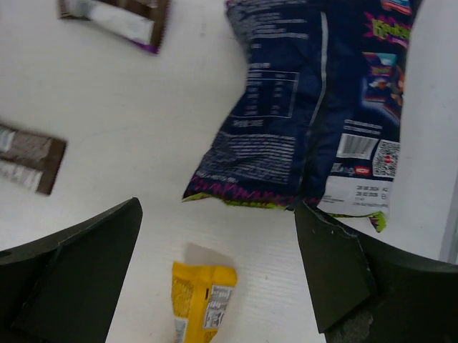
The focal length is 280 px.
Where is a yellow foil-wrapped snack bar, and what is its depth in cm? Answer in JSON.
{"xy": [202, 289], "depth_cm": 25.9}
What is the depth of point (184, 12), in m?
0.288
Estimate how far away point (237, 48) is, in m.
0.285
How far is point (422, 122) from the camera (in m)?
0.272
